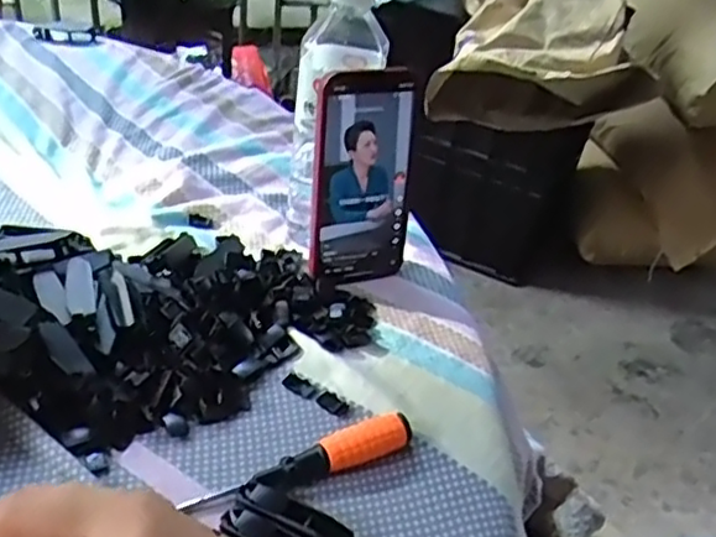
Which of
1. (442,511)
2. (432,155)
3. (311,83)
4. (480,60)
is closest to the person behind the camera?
(442,511)

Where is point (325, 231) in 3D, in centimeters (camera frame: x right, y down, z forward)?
(-2.4, -2.7, 56.0)

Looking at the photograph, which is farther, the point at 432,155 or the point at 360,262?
the point at 432,155

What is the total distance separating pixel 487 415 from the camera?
0.488 meters

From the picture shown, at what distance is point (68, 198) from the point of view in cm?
64.3

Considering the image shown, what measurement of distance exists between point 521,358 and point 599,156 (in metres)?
0.803

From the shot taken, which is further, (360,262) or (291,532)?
(360,262)

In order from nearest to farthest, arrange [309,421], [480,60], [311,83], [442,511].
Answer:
[442,511]
[309,421]
[311,83]
[480,60]

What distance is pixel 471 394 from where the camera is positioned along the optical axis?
1.640ft

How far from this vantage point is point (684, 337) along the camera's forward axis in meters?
1.991

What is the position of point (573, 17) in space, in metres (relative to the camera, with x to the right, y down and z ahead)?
(0.484, -0.564, 1.731)

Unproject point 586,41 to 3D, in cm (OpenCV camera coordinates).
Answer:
(48.7, -48.4, 164.0)

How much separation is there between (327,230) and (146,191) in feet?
0.629

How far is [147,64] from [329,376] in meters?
0.559

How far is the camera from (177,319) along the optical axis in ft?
1.613

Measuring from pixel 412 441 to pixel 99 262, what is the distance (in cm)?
26.6

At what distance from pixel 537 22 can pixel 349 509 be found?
1409 mm

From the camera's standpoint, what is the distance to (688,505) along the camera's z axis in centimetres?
152.0

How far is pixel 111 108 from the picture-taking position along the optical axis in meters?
0.777

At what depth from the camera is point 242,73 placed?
2.645 m

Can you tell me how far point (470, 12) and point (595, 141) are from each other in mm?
715

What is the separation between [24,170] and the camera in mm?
669

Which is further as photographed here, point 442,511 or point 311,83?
point 311,83
